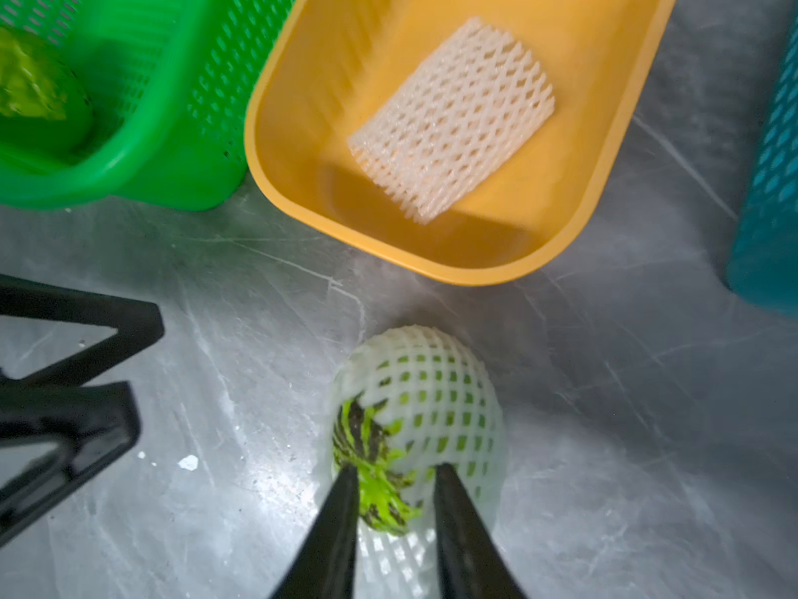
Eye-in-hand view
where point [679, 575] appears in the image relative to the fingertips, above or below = below
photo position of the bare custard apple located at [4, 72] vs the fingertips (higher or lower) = higher
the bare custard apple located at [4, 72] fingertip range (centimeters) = 32.1
